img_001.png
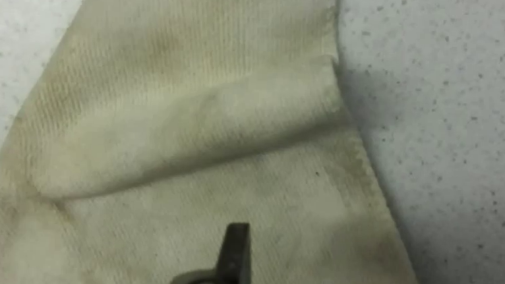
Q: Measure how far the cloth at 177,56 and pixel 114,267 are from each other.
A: 10.2 centimetres
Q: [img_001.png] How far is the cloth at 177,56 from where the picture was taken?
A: 22.1 centimetres
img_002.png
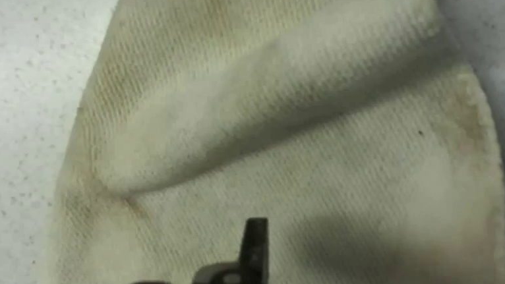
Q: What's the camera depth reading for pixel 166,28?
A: 18.4 centimetres
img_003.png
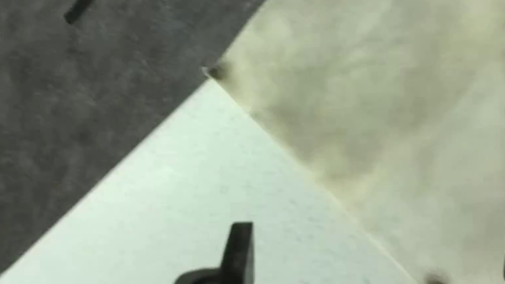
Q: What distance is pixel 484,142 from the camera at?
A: 25.7 centimetres
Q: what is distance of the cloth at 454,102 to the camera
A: 26.1 centimetres
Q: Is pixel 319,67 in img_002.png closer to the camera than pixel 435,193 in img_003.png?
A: Yes
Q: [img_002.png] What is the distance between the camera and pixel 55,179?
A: 22.4 centimetres
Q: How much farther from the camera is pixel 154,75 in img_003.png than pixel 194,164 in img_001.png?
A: 150.0 centimetres
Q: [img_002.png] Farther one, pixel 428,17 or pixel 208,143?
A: Pixel 208,143
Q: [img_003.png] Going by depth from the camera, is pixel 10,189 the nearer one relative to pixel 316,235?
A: No
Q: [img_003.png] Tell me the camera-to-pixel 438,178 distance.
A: 27.8 centimetres
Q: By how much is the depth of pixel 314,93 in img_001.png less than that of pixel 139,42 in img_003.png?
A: 152.8 centimetres
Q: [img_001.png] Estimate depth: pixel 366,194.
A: 21.6 centimetres
